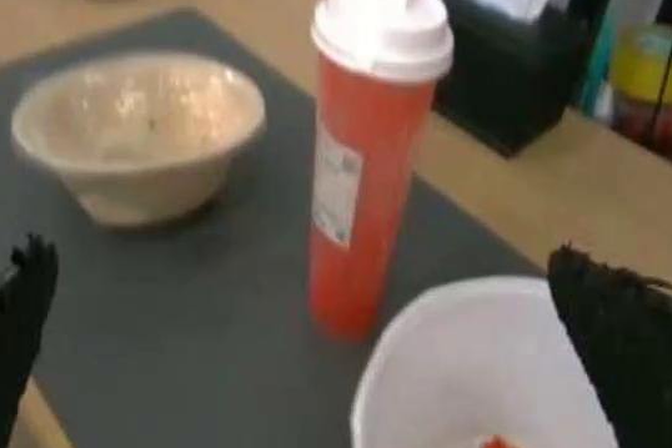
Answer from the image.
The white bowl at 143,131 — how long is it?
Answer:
Somewhere around 19.7 centimetres.
